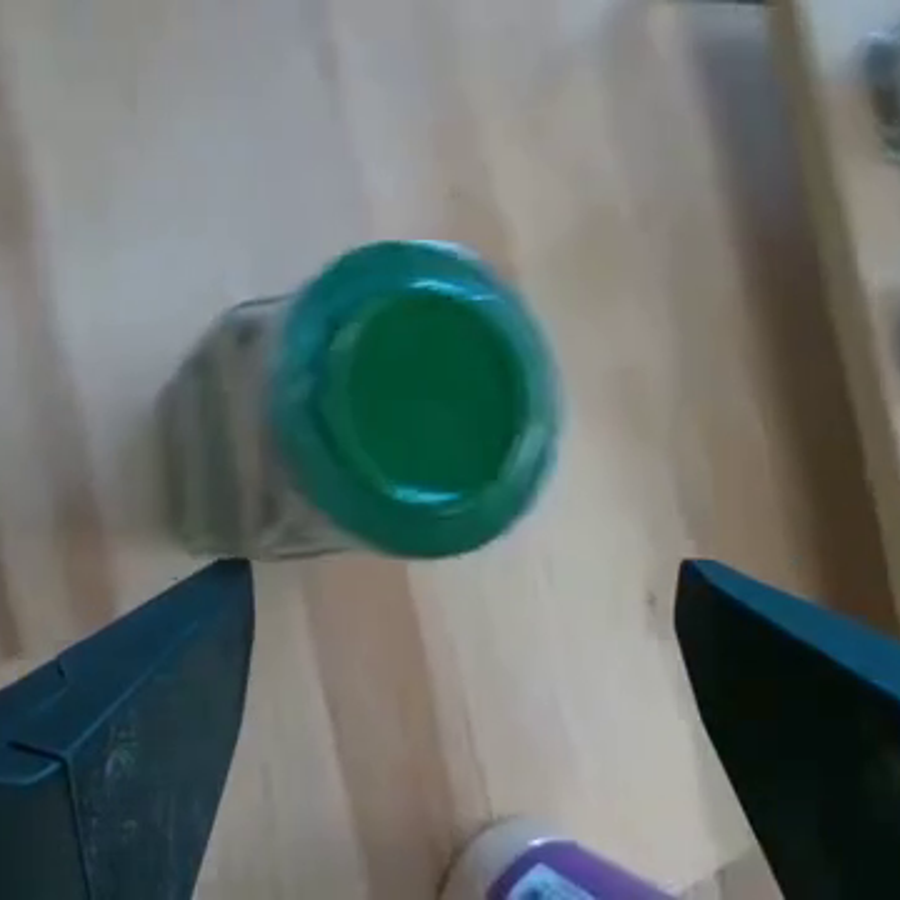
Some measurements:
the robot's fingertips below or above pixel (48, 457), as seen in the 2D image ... below
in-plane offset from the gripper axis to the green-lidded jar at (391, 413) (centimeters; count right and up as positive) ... (-1.0, 2.2)
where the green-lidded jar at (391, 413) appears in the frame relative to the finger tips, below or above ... above
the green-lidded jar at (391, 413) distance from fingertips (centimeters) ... 2.6
